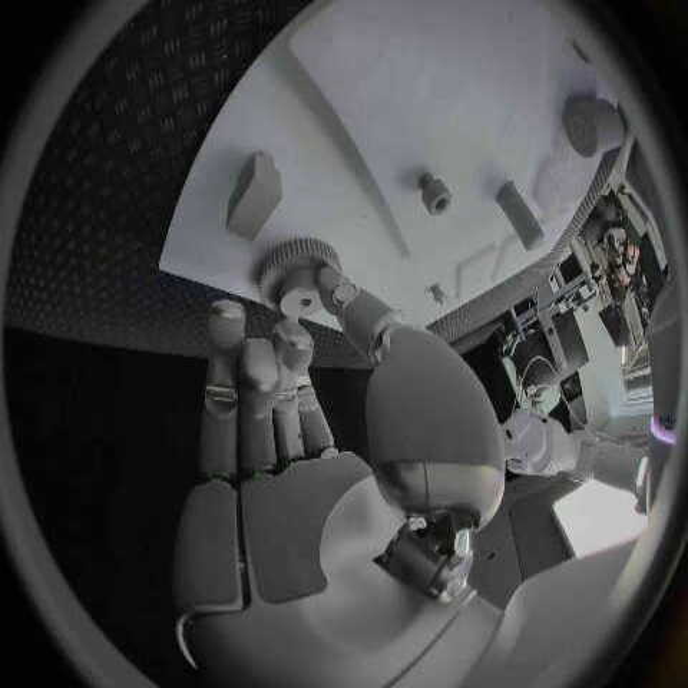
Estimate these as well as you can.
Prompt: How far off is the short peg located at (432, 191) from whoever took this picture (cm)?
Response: I'd estimate 7.3cm.

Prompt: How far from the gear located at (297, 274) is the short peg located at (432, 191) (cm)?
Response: I'd say 8.8cm.

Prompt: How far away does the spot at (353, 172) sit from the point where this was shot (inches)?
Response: The depth is 3.2in.

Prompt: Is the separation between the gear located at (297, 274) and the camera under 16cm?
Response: Yes.

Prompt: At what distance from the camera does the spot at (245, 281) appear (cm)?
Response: Approximately 12.6cm.

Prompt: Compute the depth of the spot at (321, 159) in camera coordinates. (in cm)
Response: I'd estimate 7.4cm.

